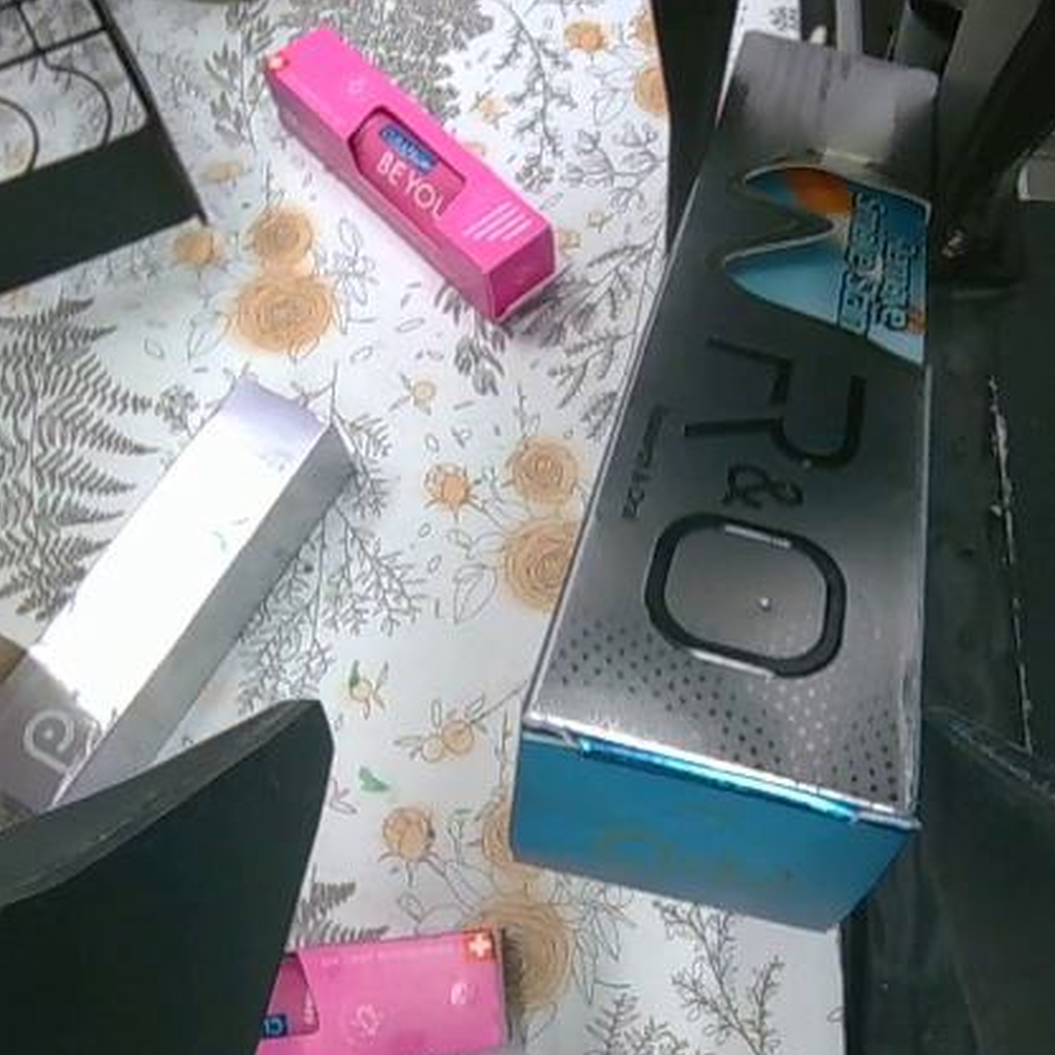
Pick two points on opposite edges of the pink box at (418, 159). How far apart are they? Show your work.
True span ~ 4.4 cm
Opposite edges: (375, 206), (444, 132)
Span in the image = sqrt((444 - 375)**2 + (206 - 132)**2) = 101 px
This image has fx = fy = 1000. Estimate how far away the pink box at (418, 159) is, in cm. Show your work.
Distance = focal length * true span / span in the image = 1000 * 4.4 / 101 = 43.6 cm
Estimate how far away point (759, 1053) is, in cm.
33.3
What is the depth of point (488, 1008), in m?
0.306
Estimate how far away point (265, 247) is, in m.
0.448
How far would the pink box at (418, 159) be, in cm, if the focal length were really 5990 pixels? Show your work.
Distance = focal length * true span / span in the image = 5990 * 4.4 / 101 = 261.0 cm
